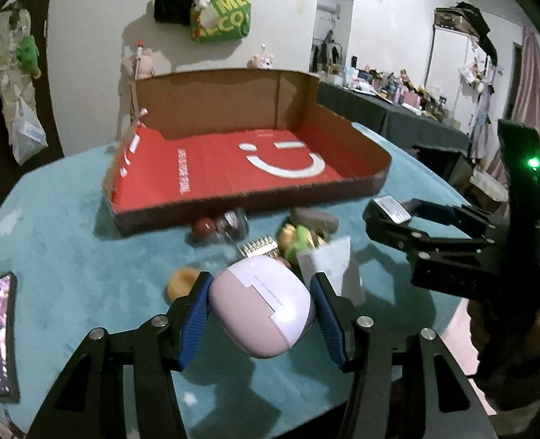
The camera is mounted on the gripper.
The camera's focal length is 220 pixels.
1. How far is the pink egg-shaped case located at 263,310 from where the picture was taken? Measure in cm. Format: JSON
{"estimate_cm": 8.9}
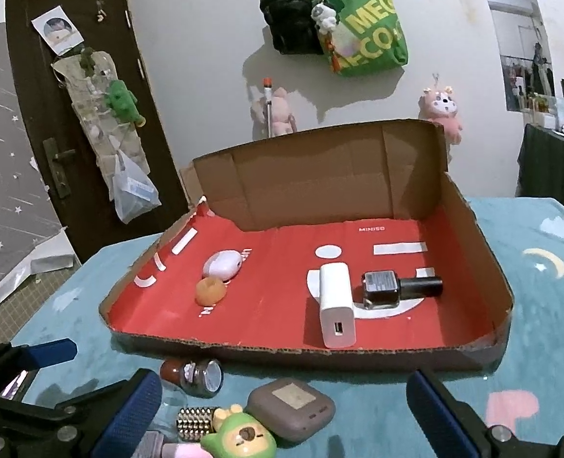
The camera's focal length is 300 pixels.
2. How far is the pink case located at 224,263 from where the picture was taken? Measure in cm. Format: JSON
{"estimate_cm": 35.4}
